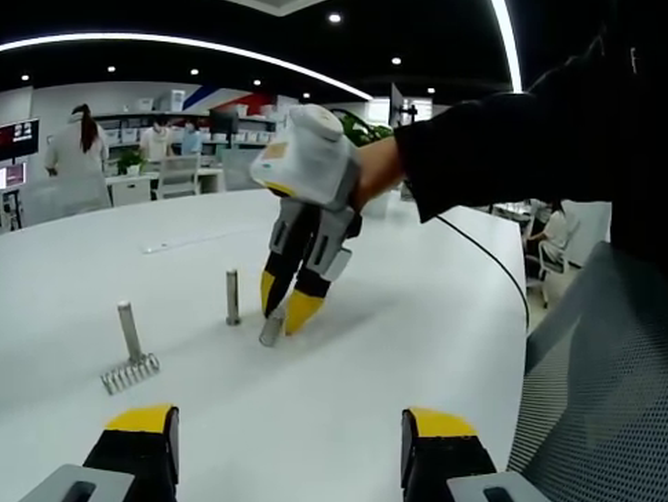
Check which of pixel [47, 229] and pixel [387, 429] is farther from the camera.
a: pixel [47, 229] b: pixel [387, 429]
a
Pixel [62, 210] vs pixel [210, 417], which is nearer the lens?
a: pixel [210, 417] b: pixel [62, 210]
a
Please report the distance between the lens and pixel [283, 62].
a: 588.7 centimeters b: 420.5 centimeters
b
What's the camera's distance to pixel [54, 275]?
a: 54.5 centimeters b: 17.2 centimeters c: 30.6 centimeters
c
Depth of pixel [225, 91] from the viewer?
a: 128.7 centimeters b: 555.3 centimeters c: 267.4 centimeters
b
